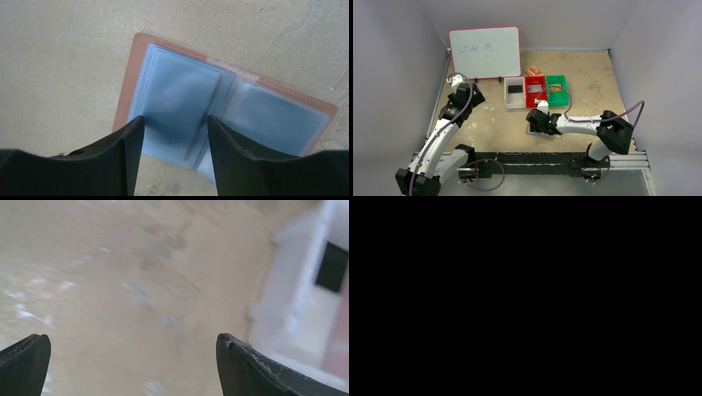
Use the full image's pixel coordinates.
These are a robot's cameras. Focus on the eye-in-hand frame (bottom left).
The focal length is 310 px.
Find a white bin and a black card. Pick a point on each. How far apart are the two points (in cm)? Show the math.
White bin: pixel (298, 300), depth ≈ 26.6 cm
Black card: pixel (333, 267), depth ≈ 36.2 cm
Difference in the image plane ≈ 9.5 cm
Depth difference = 36.2 − 26.6 = 9.6 cm
Total distance = √(difference in the image plane² + depth difference²) = √(9.5² + 9.6²) = 13.5 cm
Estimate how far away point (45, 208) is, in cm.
30.3
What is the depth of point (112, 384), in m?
0.307
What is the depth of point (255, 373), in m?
0.097
